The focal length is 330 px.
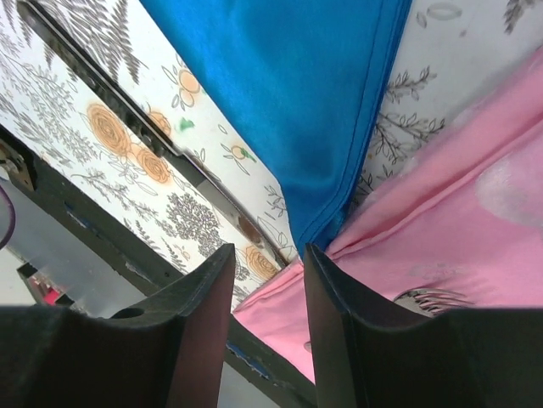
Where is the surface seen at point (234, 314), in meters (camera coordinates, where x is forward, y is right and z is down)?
(0.282, -0.032, 0.091)

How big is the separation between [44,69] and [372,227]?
0.24 metres

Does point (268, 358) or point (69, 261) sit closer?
point (268, 358)

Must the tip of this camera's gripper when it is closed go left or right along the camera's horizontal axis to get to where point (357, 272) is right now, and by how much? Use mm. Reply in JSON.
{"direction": "right", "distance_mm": 46}

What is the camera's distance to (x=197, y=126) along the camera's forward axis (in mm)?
184

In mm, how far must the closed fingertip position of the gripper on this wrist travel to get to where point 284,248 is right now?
62

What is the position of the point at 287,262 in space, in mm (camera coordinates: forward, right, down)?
(218, 10, 35)

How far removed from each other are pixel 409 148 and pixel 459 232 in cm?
3.7

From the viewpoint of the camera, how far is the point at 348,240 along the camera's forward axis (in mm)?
163

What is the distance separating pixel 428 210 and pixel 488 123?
36 millimetres

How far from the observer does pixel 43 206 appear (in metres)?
0.42

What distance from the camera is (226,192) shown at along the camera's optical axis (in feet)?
0.68

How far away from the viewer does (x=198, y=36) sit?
0.480 ft

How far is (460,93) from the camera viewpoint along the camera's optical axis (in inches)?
4.32

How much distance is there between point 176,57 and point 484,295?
0.592 ft

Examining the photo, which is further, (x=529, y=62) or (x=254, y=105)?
(x=254, y=105)

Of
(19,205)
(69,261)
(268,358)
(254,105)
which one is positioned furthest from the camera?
(69,261)

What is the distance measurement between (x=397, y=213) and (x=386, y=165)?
0.02m

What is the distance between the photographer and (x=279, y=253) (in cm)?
21.7

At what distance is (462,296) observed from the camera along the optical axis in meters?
0.15

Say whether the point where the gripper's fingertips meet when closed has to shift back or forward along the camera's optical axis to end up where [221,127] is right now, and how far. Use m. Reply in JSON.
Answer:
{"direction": "forward", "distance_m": 0.026}

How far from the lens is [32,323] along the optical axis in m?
0.03

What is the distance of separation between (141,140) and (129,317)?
0.16 meters

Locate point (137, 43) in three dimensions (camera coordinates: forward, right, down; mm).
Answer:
(170, -69, -84)

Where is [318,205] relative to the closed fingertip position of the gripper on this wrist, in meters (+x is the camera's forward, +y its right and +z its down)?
(0.012, 0.024, -0.020)

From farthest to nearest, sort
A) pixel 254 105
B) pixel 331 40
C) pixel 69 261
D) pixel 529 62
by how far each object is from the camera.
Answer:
pixel 69 261 > pixel 254 105 > pixel 331 40 > pixel 529 62

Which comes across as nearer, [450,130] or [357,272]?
[450,130]
